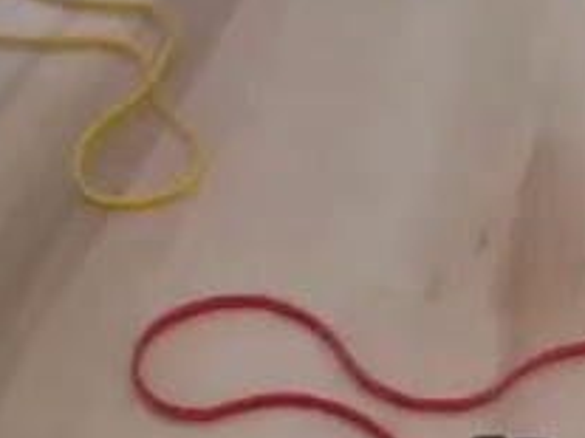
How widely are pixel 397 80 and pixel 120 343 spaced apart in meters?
0.13

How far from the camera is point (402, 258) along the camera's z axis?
254 mm

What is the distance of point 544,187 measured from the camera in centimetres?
27.2

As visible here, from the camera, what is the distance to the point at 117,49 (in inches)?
12.45

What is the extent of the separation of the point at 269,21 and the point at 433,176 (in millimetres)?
89

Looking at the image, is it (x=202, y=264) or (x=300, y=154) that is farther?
(x=300, y=154)

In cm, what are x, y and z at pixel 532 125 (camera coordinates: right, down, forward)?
(7.7, -3.0, 29.1)

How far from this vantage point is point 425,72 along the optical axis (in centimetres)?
30.9

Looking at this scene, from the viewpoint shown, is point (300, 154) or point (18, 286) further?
point (300, 154)

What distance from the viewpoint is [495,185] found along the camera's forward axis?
273 mm

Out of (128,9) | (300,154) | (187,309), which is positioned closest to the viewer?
(187,309)

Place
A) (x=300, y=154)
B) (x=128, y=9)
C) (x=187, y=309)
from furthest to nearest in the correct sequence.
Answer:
(x=128, y=9) > (x=300, y=154) > (x=187, y=309)

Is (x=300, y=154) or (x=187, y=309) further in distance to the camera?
(x=300, y=154)

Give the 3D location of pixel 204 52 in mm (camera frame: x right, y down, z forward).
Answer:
(-27, -54, 315)

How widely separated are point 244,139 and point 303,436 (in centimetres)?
10.4

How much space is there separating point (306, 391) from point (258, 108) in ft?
0.34

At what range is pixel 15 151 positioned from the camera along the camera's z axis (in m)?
0.28

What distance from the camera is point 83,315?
24.2 cm

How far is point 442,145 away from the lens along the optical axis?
285 millimetres

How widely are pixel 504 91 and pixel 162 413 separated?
0.16m

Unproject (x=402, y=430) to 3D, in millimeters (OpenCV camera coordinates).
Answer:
(27, 51, 216)

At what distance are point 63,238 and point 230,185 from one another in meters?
0.05

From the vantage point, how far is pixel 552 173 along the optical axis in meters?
0.28
